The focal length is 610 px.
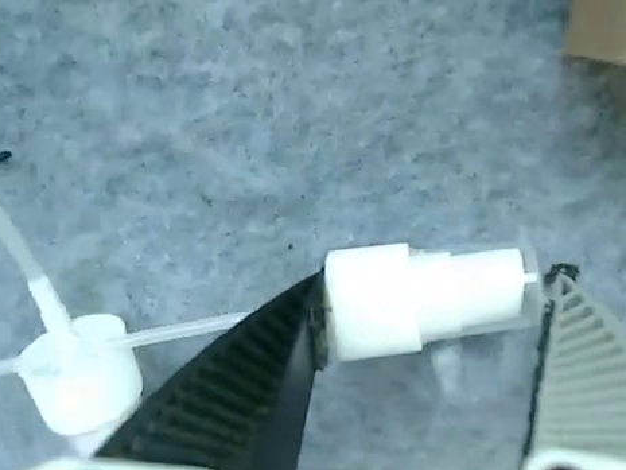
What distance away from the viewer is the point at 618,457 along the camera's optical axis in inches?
3.07

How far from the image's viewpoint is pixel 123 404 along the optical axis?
14.6 centimetres

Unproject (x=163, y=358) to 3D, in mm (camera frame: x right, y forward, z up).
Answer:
(-36, 153, -30)

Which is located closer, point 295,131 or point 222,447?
point 222,447

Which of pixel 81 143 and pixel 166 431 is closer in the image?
pixel 166 431

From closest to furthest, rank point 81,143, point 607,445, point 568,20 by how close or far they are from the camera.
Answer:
point 607,445 → point 568,20 → point 81,143

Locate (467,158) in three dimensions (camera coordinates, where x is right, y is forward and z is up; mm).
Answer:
(33, 126, 16)

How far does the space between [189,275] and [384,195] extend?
1.95 inches

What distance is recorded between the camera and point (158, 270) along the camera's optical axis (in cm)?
14.6

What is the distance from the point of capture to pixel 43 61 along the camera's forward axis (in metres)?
0.134

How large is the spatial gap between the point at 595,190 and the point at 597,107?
18mm

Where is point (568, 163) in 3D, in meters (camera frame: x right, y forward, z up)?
(0.053, 0.123, 0.015)

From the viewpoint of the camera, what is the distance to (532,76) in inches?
4.67

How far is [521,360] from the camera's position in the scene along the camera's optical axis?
0.456 ft

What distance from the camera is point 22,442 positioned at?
168mm

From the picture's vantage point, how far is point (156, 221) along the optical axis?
14.2 centimetres

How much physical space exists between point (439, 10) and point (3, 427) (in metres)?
0.150

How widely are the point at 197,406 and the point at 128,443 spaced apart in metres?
0.011

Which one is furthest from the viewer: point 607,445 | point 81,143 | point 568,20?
point 81,143

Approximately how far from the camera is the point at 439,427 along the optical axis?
14.8 cm

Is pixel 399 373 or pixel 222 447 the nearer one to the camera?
pixel 222 447

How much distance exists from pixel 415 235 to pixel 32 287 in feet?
0.302

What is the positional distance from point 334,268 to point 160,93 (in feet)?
0.174
